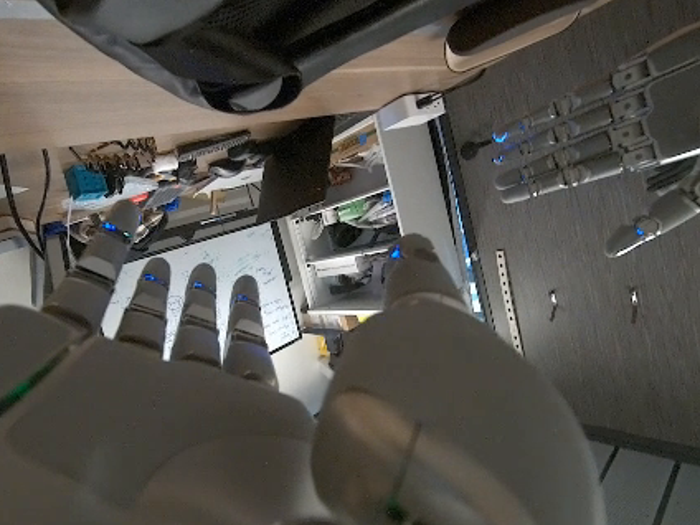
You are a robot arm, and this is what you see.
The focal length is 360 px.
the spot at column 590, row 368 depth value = 7.0 ft
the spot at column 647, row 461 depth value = 6.6 ft
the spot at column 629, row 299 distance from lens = 6.4 ft
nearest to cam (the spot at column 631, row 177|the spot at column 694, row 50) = the spot at column 694, row 50
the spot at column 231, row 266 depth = 7.3 ft
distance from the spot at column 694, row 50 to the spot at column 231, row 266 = 7.0 ft
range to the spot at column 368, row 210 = 7.3 ft
